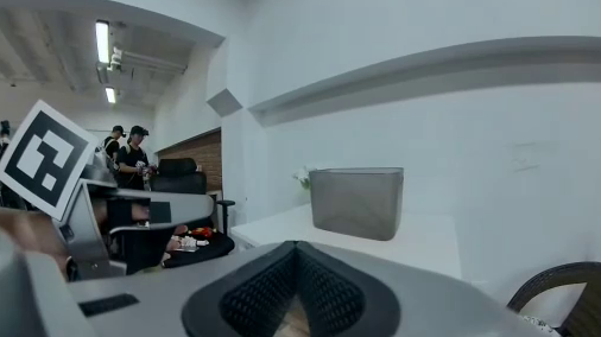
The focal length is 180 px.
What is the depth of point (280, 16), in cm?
114.9
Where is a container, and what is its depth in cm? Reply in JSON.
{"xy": [355, 203], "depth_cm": 59.7}
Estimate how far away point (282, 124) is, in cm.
134.4
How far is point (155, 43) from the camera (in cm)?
240.6
